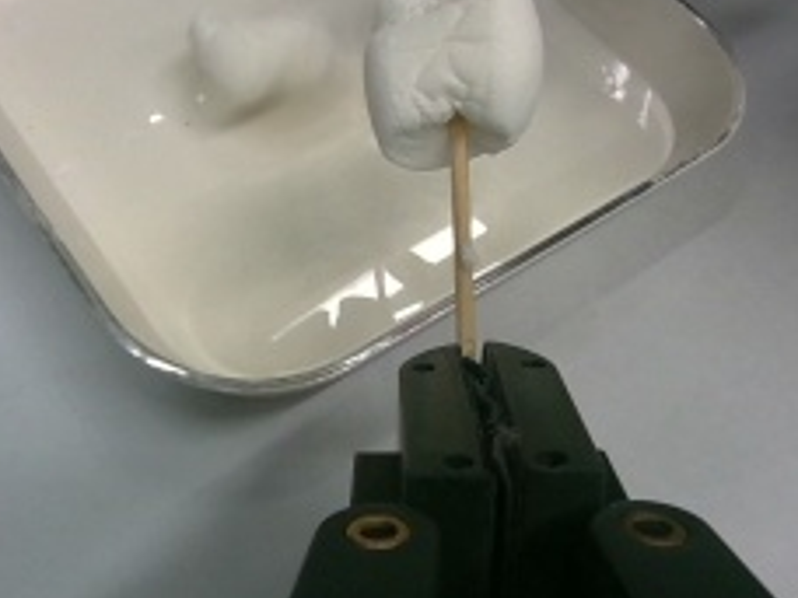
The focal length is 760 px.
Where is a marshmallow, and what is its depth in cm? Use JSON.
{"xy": [257, 57], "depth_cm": 17.4}
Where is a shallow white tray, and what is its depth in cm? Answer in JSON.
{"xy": [253, 243], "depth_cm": 15.3}
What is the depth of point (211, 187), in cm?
15.8
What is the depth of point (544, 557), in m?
0.08
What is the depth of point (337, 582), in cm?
6.6
